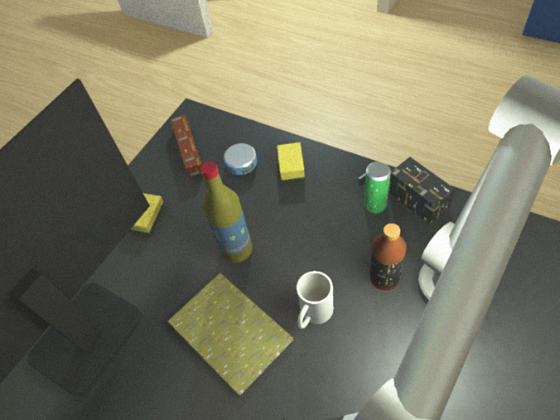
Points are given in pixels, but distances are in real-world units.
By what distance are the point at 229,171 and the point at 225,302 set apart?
1.248 feet

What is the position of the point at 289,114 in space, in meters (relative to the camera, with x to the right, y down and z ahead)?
(0.044, -0.450, 2.379)

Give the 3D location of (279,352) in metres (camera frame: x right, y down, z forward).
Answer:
(-0.001, 0.294, 1.028)

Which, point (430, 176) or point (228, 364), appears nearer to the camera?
point (228, 364)

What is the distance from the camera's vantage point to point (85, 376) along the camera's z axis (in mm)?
1032

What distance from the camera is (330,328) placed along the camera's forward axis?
3.441 ft

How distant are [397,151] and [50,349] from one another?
5.247ft

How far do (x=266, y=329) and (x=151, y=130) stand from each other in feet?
5.316

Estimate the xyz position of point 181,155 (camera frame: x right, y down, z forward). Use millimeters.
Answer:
(-259, -144, 1321)

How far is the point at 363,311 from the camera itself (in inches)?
41.88

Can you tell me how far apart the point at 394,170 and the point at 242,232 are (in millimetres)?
386

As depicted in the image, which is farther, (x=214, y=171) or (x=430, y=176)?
(x=430, y=176)

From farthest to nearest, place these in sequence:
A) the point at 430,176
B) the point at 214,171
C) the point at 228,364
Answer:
the point at 430,176 → the point at 228,364 → the point at 214,171

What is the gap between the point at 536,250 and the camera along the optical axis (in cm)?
110.3

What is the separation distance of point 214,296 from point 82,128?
17.97 inches

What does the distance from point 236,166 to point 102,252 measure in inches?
16.27

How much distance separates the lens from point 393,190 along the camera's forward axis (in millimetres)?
1211

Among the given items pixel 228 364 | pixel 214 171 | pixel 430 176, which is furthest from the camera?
pixel 430 176

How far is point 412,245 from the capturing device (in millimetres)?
1141

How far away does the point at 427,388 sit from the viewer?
65.3 cm

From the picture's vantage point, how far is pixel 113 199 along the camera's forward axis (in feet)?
3.280

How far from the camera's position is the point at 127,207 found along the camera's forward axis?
1050 millimetres
